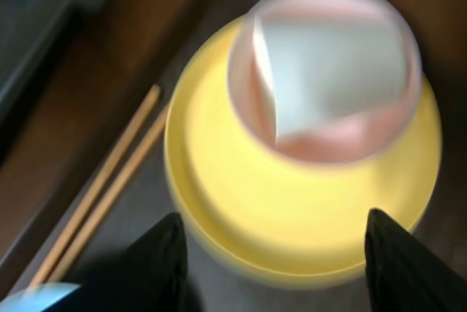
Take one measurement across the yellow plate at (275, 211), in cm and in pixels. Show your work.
Physical span ≈ 18.2 cm
Edge pixels: (167, 122), (424, 208)
Apparent span = sqrt((424 - 167)^2 + (208 - 122)^2) = 271 px
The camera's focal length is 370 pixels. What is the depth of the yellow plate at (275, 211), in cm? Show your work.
Depth = focal length * physical span / apparent span = 370 * 18.2 / 271 = 24.8 cm
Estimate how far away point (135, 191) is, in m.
0.268
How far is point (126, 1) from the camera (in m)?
0.305
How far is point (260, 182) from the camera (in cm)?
26.3
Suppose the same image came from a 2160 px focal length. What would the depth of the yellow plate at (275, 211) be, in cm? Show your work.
Depth = focal length * physical span / apparent span = 2160 * 18.2 / 271 = 145.1 cm
